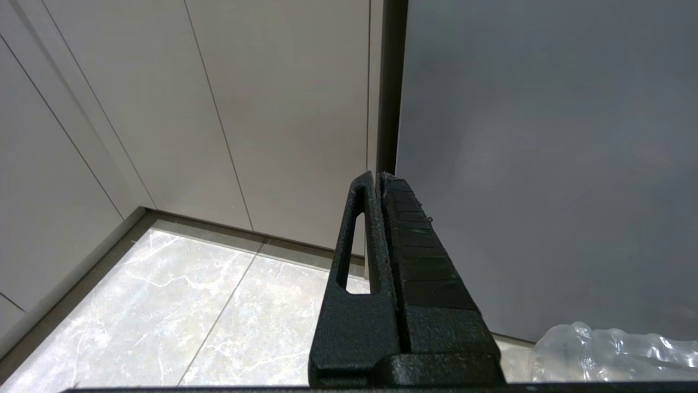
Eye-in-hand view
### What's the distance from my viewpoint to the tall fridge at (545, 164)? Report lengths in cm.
49.4

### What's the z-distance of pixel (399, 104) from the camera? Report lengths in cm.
54.1

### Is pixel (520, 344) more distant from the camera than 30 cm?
yes

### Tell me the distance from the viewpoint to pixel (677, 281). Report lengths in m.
0.560

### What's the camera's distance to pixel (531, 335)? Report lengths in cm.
79.2

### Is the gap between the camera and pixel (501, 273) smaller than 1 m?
yes

